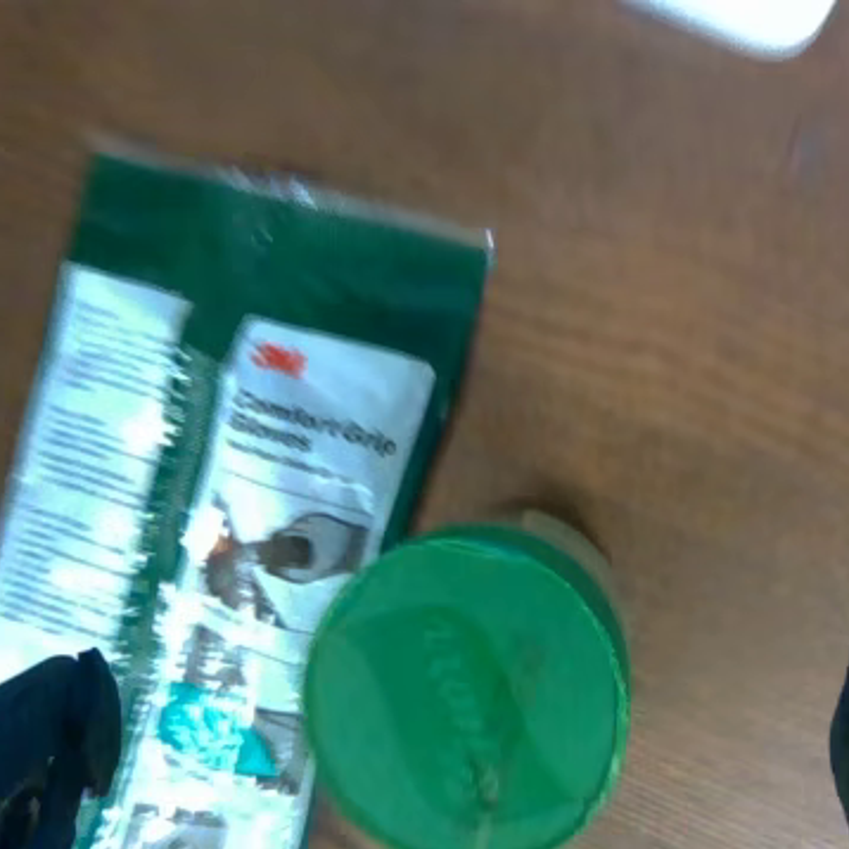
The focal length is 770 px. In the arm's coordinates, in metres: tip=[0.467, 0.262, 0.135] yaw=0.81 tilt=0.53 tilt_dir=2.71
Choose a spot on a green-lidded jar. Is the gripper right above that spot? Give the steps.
Green-lidded jar: pixel (468, 665)
Going straight down, the gripper lands at: (507, 623)
Error right in the picture ≈ -0.008 m
Error up in the picture ≈ -0.009 m
Picture right, in the arm's axes = (cos(yaw), sin(yaw)) = (cos(0.81), sin(0.81)) = (0.689, 0.724)
Picture up, in the arm's axes = (-sin(yaw), cos(yaw)) = (-0.724, 0.689)
Move = error right * picture right + error up * picture up = -0.008 * (0.689, 0.724) + (-0.009) * (-0.724, 0.689) = (0.001, -0.012) m
New position = tip + move = (0.467, 0.262) + (0.001, -0.012) = (0.468, 0.250) m
Distance to move = sqrt(0.001^2 + (-0.012)^2) = 0.012 m
Lined up (within 0.02 m)? 0.012 < 0.02, so yes
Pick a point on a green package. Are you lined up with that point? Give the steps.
Green package: pixel (266, 299)
Going straight down, the gripper lands at: (507, 623)
Error right in the picture ≈ -0.086 m
Error up in the picture ≈ 0.083 m
Picture right, in the arm's axes = (cos(yaw), sin(yaw)) = (cos(0.81), sin(0.81)) = (0.689, 0.724)
Picture up, in the arm's axes = (-sin(yaw), cos(yaw)) = (-0.724, 0.689)
Move = error right * picture right + error up * picture up = -0.086 * (0.689, 0.724) + 0.083 * (-0.724, 0.689) = (-0.119, -0.005) m
New position = tip + move = (0.467, 0.262) + (-0.119, -0.005) = (0.348, 0.257) m
Distance to move = sqrt((-0.119)^2 + (-0.005)^2) = 0.119 m
Lined up (within 0.02 m)? 0.119 >= 0.02, so no
